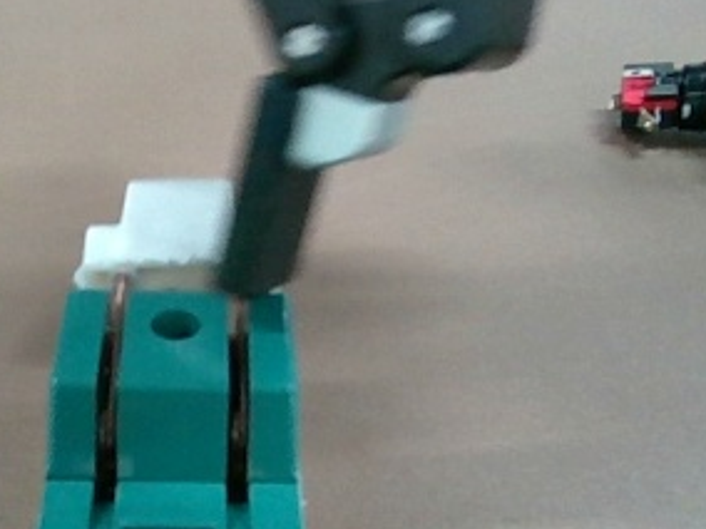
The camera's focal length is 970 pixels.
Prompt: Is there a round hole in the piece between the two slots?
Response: Yes, there is a round hole near the top of that piece.

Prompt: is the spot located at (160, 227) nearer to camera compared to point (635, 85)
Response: Yes.

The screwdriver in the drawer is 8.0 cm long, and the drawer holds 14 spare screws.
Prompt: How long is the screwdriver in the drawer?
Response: 8.0 cm

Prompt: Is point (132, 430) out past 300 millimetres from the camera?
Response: No.

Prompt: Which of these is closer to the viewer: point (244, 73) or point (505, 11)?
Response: Point (505, 11).

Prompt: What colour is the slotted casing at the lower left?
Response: The slotted casing is green.

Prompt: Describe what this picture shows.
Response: A green casing with two long slots and a white part behind it sits on a brownish surface, with a blurry black part reaching down from the top and a small red and black object at the right edge.

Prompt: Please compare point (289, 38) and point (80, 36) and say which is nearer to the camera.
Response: Point (289, 38).

